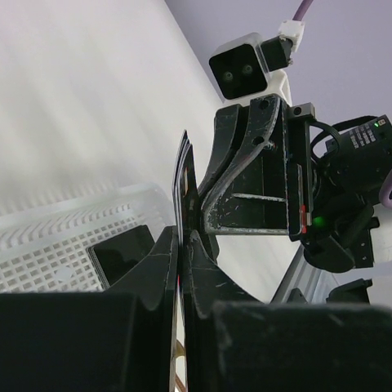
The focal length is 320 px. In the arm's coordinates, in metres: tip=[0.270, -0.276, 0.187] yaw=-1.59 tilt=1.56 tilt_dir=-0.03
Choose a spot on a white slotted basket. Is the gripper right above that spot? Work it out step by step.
White slotted basket: pixel (51, 246)
Going straight down, the gripper lands at: (29, 320)
Gap right in the image ≈ 0.000 m
Gap up in the image ≈ 0.065 m
Image right, in the arm's axes = (cos(yaw), sin(yaw)) = (cos(-1.59), sin(-1.59)) = (-0.019, -1.000)
Image up, in the arm's axes = (-sin(yaw), cos(yaw)) = (1.000, -0.019)
Move = gap right * image right + gap up * image up = 0.000 * (-0.019, -1.000) + 0.065 * (1.000, -0.019) = (0.065, -0.001) m
New position = tip + move = (0.270, -0.276) + (0.065, -0.001) = (0.335, -0.277) m
Distance to move = sqrt(0.065^2 + (-0.001)^2) = 0.065 m
Lined up (within 0.02 m)? 0.065 >= 0.02, so no
